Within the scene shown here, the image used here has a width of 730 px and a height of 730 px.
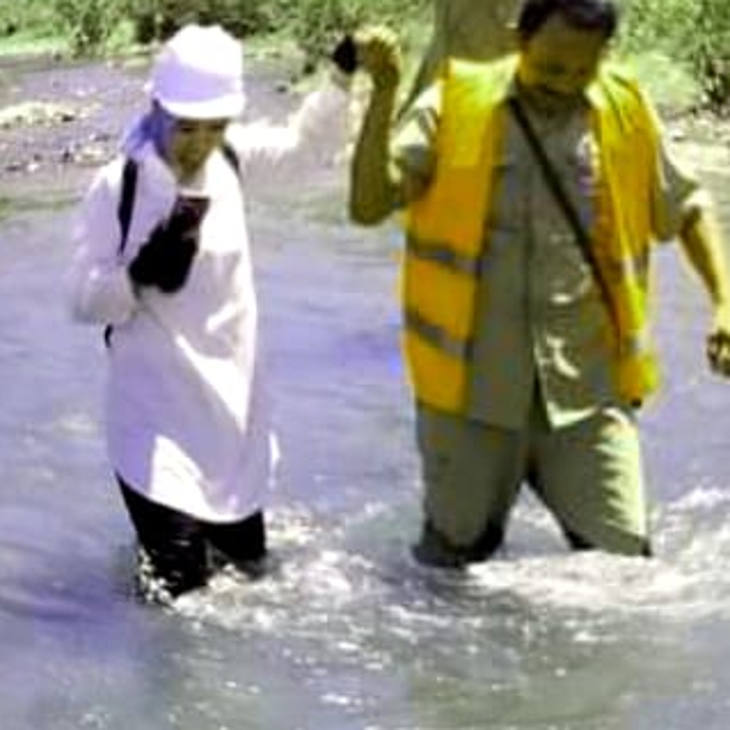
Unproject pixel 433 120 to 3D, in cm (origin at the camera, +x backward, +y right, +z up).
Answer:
(-568, 17, 60)

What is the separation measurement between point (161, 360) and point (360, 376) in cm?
431

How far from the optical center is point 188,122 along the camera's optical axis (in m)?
5.30

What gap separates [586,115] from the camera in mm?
5615

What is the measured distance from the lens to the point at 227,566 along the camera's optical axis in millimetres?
5899

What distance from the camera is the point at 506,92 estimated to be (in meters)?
5.61

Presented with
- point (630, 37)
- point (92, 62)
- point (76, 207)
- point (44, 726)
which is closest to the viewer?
point (44, 726)

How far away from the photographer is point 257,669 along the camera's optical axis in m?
5.55

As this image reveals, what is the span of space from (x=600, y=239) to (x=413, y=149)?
1.66 feet

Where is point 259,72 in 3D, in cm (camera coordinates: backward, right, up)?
(-2447, -110, 307)

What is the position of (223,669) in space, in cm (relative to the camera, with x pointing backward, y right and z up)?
(-555, -33, -72)

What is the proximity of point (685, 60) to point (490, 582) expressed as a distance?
43.7 feet

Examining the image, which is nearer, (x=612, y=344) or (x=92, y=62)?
(x=612, y=344)

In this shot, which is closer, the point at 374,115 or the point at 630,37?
the point at 374,115

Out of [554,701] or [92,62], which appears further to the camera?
[92,62]

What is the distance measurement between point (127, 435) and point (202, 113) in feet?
2.76

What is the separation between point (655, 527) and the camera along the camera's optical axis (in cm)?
703

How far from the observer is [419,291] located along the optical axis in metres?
5.73

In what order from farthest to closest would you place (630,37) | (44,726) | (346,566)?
(630,37)
(346,566)
(44,726)

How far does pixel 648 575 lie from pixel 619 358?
67cm

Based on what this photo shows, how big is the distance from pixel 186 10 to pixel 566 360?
2371 cm

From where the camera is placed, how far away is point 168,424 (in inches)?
220

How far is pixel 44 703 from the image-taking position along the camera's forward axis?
5.39m
